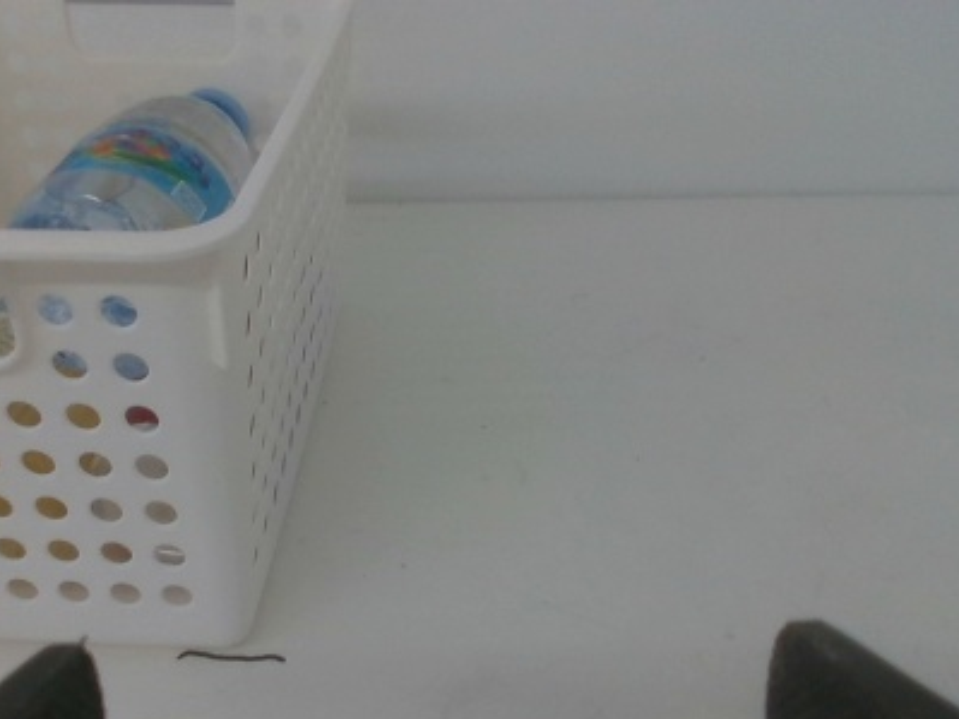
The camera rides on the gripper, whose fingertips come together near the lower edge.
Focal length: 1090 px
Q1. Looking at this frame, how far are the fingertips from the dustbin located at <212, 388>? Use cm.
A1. 15.8 cm

